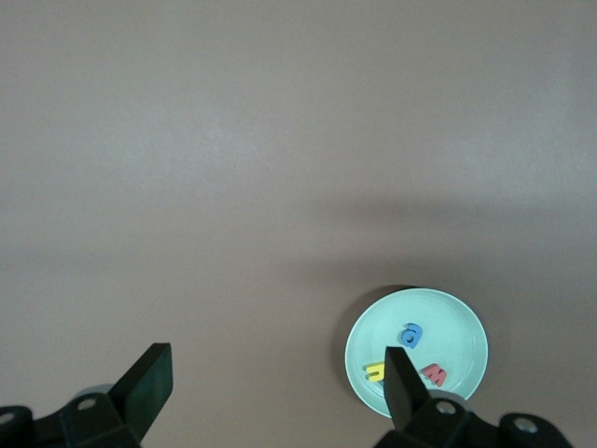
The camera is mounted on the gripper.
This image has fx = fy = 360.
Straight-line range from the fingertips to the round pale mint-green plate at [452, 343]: 0.44 meters.
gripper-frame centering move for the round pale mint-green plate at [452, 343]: 0.23 meters right / 0.14 meters down.
